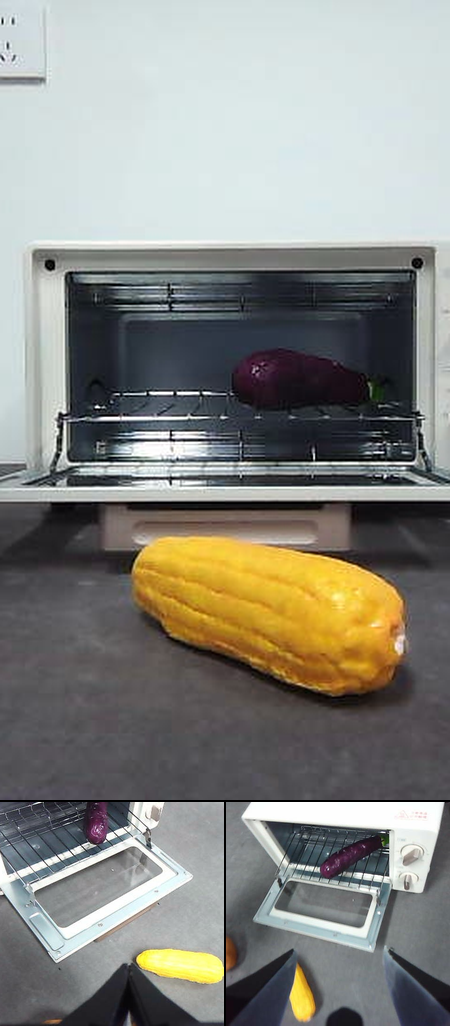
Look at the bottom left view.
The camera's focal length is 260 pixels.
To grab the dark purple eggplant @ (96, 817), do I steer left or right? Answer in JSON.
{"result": "left"}
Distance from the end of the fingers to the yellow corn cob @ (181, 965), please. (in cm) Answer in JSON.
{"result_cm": 28.2}
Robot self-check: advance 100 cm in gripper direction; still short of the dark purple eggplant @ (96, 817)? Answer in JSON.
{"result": false}
